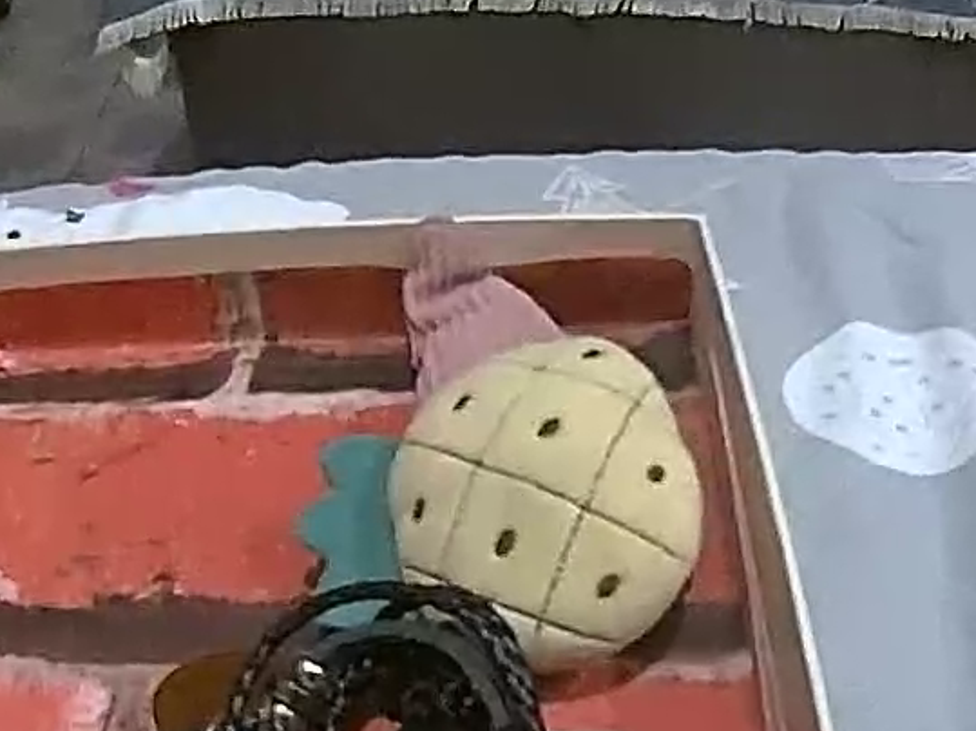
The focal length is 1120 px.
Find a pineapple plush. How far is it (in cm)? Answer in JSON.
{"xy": [542, 485], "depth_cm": 19.1}
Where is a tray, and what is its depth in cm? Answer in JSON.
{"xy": [151, 397], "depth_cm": 26.8}
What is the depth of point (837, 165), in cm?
36.3
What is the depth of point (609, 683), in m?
0.21
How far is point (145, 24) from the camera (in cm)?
123.8
